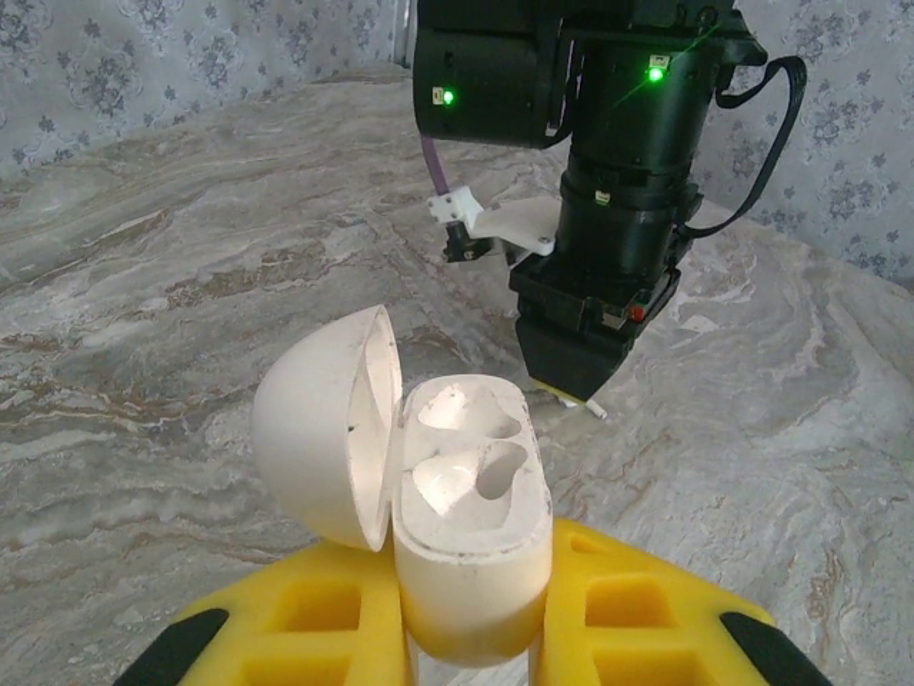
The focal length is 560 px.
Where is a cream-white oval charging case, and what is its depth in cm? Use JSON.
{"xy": [454, 463], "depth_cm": 7.8}
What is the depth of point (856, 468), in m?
0.374
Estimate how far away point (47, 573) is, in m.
0.241
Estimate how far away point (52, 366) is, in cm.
31.5
